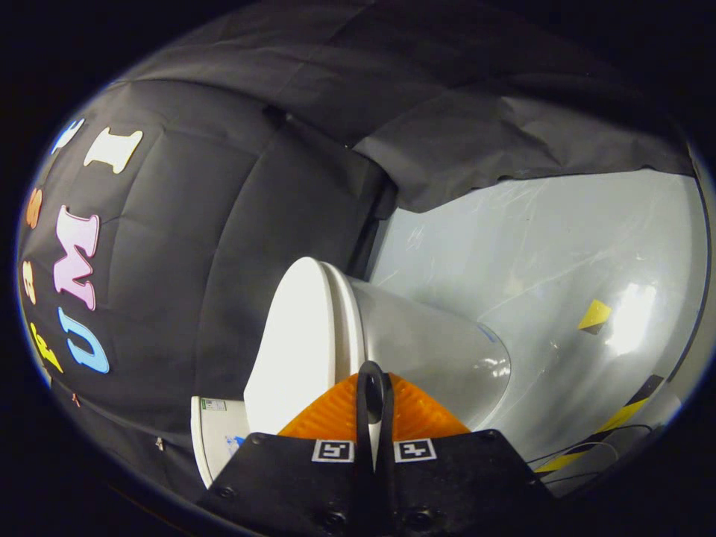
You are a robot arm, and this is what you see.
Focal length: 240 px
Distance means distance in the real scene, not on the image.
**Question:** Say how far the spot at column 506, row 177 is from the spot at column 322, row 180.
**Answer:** Estimated: 53.8 cm.

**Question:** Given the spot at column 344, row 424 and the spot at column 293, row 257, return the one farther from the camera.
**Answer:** Probably the spot at column 293, row 257.

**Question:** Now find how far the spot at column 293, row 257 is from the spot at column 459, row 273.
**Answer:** Best guess: 48.9 cm.

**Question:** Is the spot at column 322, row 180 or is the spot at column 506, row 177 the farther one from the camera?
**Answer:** The spot at column 322, row 180 is the farther one.

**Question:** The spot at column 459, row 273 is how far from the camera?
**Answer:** Somewhere near 57.7 cm.

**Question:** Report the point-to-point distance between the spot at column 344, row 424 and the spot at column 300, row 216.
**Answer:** 70.8 cm or so.

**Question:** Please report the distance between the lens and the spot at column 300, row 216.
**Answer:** That's 72.0 cm.

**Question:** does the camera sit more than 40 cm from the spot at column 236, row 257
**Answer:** Yes

